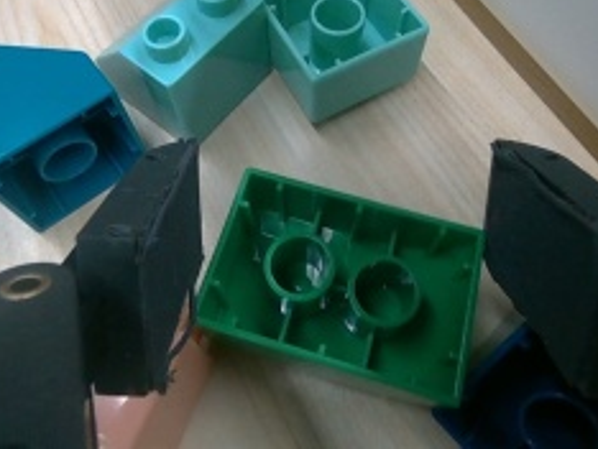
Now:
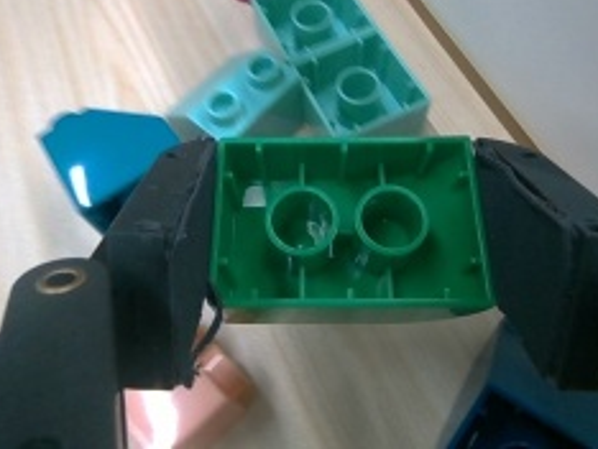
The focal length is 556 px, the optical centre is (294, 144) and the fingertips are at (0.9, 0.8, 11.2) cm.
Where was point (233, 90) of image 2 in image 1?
[178, 16]
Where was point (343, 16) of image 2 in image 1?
out of view
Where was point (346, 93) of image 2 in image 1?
[322, 22]
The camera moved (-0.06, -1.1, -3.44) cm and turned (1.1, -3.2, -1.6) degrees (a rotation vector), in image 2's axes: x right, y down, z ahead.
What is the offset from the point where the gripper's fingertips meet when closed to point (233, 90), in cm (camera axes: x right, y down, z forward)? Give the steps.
In image 1: (178, 16)
Lens distortion: small
Without the rotation = (178, 16) rotated by (-1.1, 3.2, 1.6) degrees = (214, 26)
Parallax in y = 26 - 90 = -64 px
Pixels from centre = 26 - 144 = -118 px
Depth = (focal length × move down - pixels from centre × move ahead) / parallax = (556 × (-1.1) - (-118) × (-3.44)) / (-64) = (-611.6 - 405.92) / (-64) = -1017.52 / (-64) = 15.9 cm
Right of the camera = (x - centre x) × depth / focal length = (233 - 294) × 15.9 / 556 = -1.7 cm
Down from the camera = (y - centre y) × depth / focal length = (90 - 144) × 15.9 / 556 = -1.5 cm
From the fingertips = (right, down, depth) - fingertips = (-1.7, -1.5, 15.9) - (0.9, 0.8, 11.2) = (-2.6, -2.3, 4.7) cm
Between the fingers? no
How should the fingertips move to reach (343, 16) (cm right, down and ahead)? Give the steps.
In image 1: out of view, so can't triangulate
Estimated depth ≈ 18.9 cm
Right of the camera = (x - centre x) × depth / focal length = (343 - 294) × 18.9 / 556 = 1.7 cm
Down from the camera = (y - centre y) × depth / focal length = (16 - 144) × 18.9 / 556 = -4.4 cm
From the fingertips = (right, down, depth) - fingertips = (1.7, -4.4, 18.9) - (0.9, 0.8, 11.2) = (0.8, -5.2, 7.7) cm
Between the fingers? no
